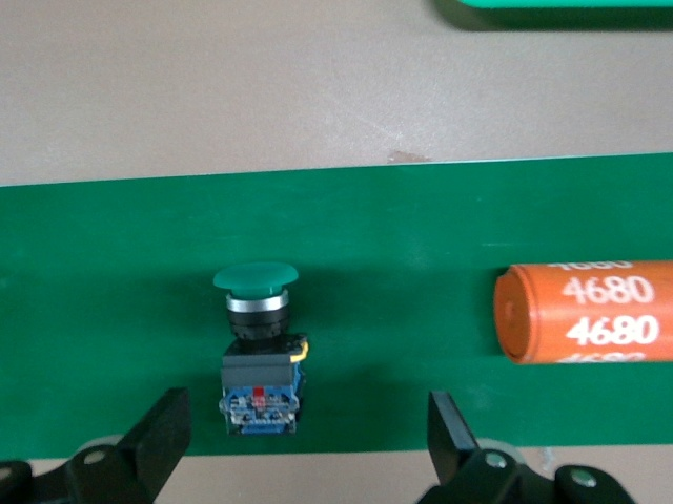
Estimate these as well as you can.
The lateral shift required before the jaws line up with the orange numbered cylinder is 4.5 inches right.
The up/down move of the end effector in its own frame that lines it up with the orange numbered cylinder is 1.4 inches up.
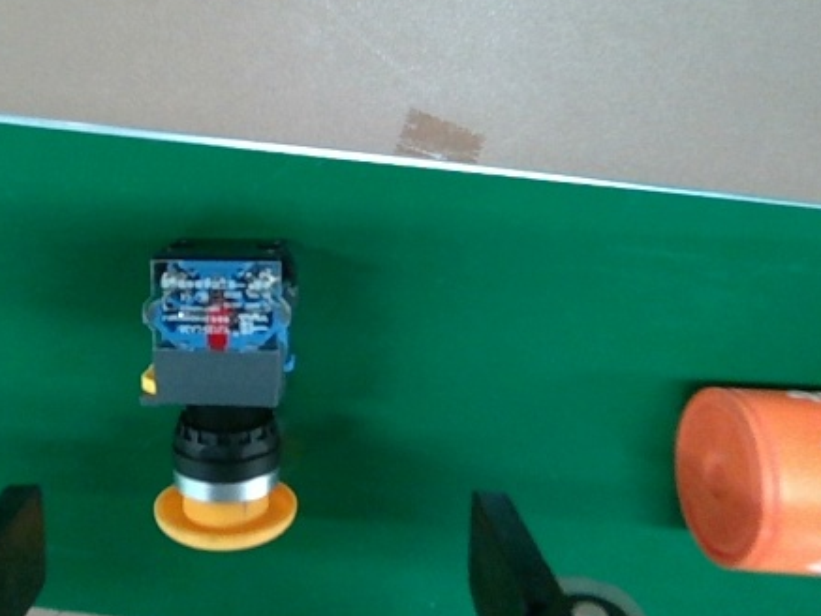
The lateral shift required before the jaws line up with the yellow-capped button at pixel [218, 402] is 0.4 inches left.
The up/down move of the end effector in its own frame that lines it up with the yellow-capped button at pixel [218, 402] is 0.8 inches up.
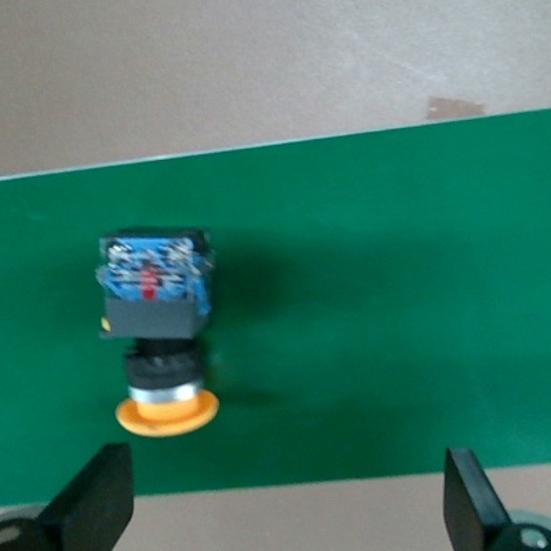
The lateral shift required before the jaws line up with the yellow button at pixel [156, 327] is 2.0 inches left.
The up/down move of the end effector in its own frame that lines it up with the yellow button at pixel [156, 327] is 1.4 inches up.
